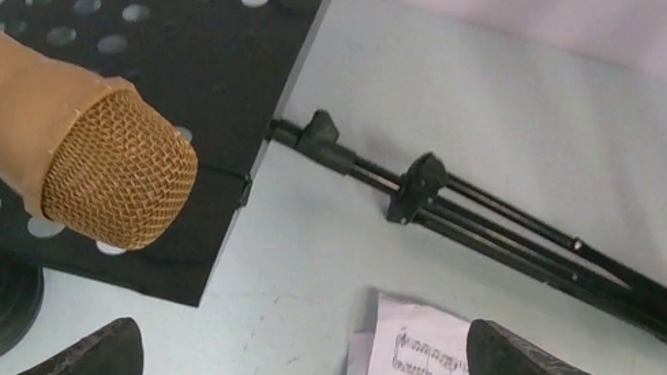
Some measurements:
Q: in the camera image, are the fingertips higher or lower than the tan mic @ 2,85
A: lower
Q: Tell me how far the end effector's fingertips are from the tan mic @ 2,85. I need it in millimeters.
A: approximately 110 mm
